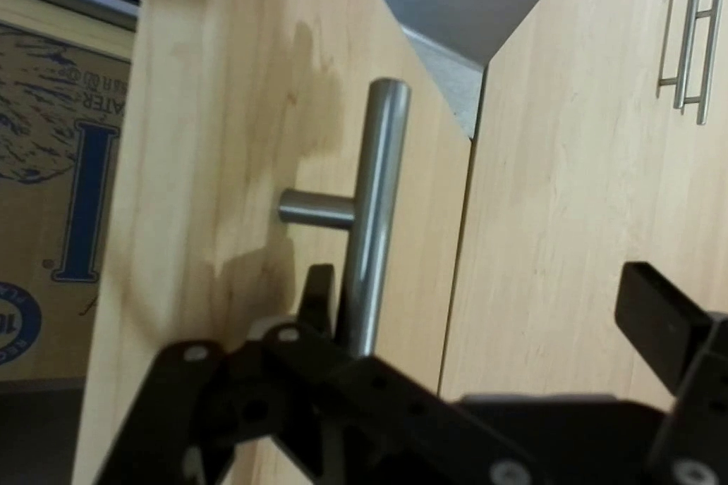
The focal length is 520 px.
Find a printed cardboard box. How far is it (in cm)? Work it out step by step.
Location: (13, 154)
Opposite edges: (29, 33), (29, 381)
Size in the image = 381 - 33 = 348 px
Physical size: about 17.7 cm
Distance = focal length * physical size / size in the image = 520 * 17.7 / 348 = 26.4 cm
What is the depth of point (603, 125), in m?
0.587
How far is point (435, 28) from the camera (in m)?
0.403
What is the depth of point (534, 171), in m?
0.511
